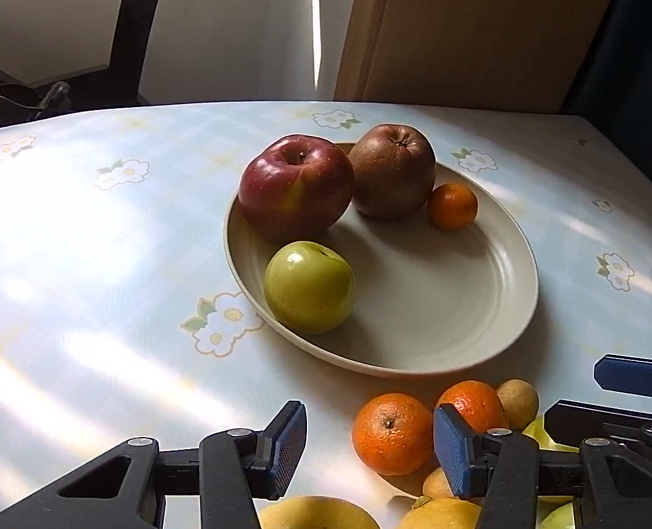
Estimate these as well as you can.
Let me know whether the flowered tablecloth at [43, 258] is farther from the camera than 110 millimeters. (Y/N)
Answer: Y
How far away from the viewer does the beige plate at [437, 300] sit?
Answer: 27.2 centimeters
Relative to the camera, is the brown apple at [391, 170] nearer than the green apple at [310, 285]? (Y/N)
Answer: N
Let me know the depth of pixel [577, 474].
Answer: 8.1 centimeters
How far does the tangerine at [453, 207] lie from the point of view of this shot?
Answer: 29.8 centimeters
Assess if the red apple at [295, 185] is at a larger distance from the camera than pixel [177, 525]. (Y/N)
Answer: Y
